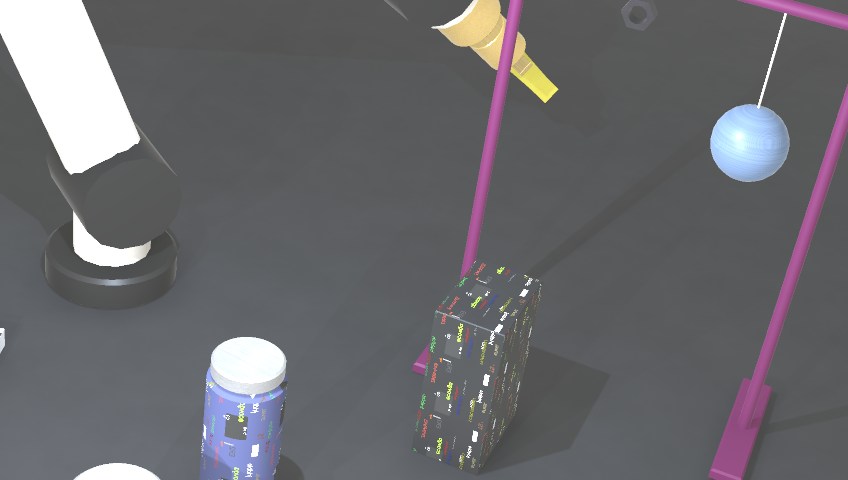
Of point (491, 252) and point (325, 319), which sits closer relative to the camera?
point (325, 319)

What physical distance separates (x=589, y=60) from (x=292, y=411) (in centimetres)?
93.5

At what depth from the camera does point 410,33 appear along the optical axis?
2068mm

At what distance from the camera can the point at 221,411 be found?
44.21 inches

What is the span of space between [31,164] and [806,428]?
889 mm

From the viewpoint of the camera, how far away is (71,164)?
1349 millimetres

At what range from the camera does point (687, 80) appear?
6.760ft

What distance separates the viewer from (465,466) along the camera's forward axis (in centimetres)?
127.7

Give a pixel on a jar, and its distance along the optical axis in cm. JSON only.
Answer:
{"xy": [243, 411], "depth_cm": 111.7}

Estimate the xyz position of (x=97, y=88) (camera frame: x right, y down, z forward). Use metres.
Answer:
(-0.296, -0.138, 1.301)

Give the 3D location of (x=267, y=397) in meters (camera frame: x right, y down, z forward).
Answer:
(-0.122, 0.123, 1.120)

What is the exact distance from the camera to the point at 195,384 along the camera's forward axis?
4.368 feet

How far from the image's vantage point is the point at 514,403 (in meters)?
1.335

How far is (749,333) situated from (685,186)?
12.16 inches

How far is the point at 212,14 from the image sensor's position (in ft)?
6.660

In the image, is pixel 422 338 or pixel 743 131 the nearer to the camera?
pixel 743 131

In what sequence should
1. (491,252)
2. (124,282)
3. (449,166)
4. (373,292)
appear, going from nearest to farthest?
(124,282), (373,292), (491,252), (449,166)

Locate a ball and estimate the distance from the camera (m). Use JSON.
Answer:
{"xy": [749, 143], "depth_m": 1.204}

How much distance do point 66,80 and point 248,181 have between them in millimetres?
401
